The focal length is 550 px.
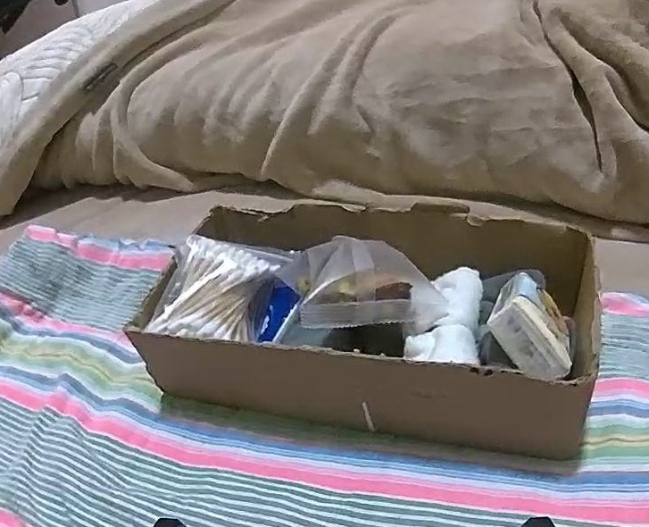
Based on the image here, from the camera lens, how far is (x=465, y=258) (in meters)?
0.340

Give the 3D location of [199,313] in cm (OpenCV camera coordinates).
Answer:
(-7.1, 2.7, 30.9)

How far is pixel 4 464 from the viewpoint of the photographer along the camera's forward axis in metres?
0.330

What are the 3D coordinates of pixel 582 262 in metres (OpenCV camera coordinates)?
(0.155, -0.006, 0.308)

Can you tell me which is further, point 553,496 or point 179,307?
point 179,307

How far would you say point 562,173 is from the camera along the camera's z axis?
451 millimetres

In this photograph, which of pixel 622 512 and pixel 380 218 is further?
pixel 380 218

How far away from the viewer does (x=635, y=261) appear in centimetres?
43.1

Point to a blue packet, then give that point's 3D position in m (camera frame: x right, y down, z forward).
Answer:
[278,313], at (-0.028, 0.030, 0.331)

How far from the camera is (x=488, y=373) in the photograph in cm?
22.7

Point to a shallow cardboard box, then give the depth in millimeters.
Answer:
[380,402], 268 millimeters

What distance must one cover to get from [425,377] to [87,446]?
219mm

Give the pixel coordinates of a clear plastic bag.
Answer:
[362, 286]

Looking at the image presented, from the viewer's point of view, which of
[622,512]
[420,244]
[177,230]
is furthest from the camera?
[177,230]

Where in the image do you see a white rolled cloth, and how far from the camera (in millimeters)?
(458, 313), 275 millimeters

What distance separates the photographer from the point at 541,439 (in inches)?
9.60

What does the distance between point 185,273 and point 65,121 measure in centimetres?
44.6

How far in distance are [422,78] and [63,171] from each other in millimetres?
481

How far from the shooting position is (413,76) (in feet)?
1.625

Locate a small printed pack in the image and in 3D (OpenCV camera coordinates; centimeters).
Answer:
(528, 330), at (9.8, 3.0, 25.2)

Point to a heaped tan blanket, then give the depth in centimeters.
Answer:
[496, 62], 46.6 centimeters

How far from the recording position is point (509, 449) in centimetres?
25.8

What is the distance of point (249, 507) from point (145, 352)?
0.364ft
